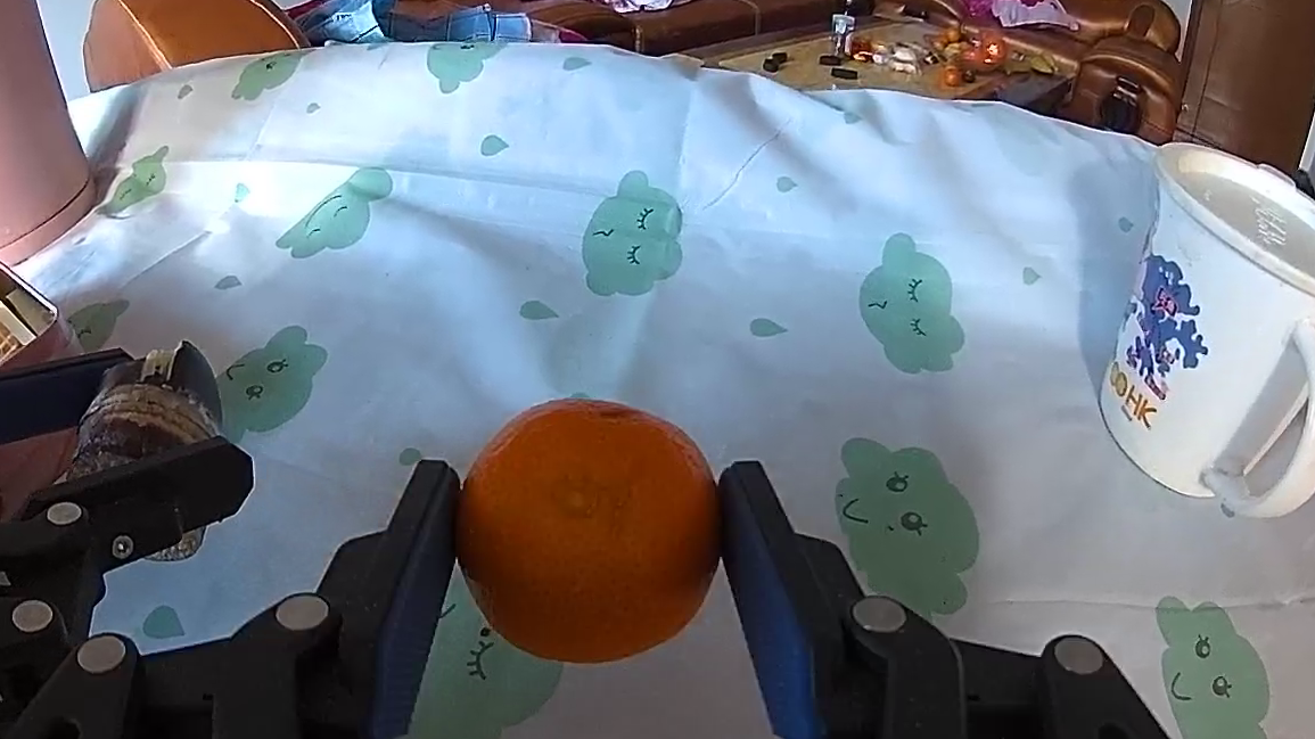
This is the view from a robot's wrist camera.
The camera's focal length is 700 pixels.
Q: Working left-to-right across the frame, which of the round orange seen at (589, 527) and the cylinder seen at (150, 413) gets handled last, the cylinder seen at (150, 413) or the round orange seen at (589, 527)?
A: The round orange
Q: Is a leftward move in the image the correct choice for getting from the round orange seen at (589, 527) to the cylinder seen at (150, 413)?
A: Yes
